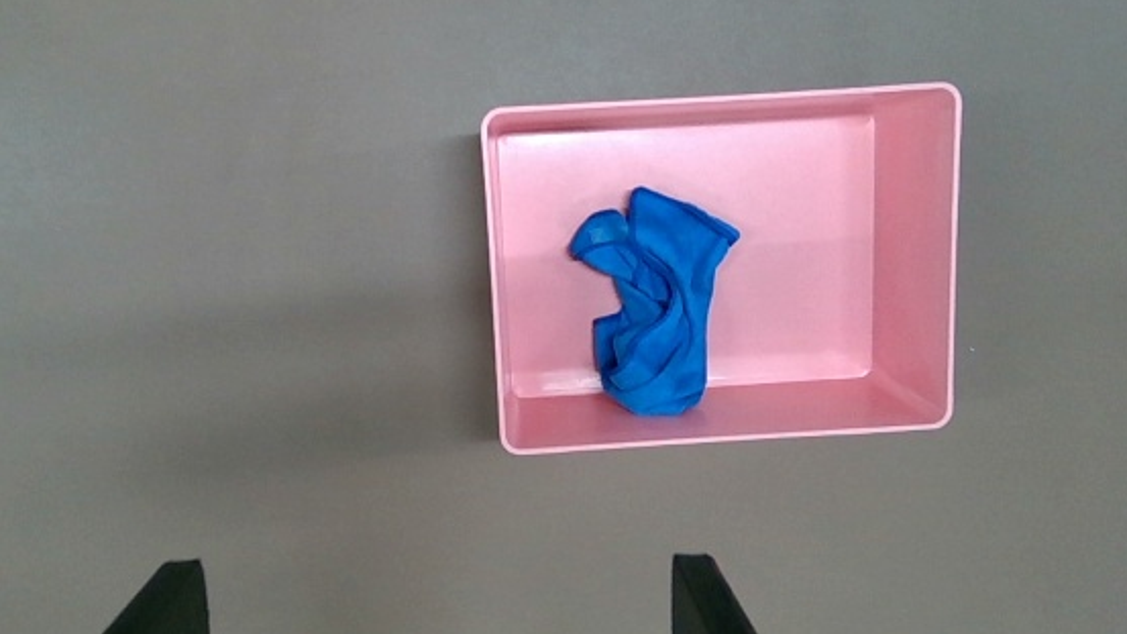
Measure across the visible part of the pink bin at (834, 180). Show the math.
True span ≈ 33.5 cm
Edges: (491, 281), (955, 256)
Apparent span = sqrt((955 - 491)^2 + (281 - 256)^2) = 465 px
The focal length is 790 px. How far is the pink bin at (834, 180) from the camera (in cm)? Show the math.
Distance = focal length * true span / apparent span = 790 * 33.5 / 465 = 56.9 cm
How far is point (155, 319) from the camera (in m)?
0.64
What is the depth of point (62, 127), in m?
0.62
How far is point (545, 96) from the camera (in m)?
0.61
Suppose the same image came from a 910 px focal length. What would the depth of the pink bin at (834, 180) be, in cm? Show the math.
Distance = focal length * true span / apparent span = 910 * 33.5 / 465 = 65.6 cm
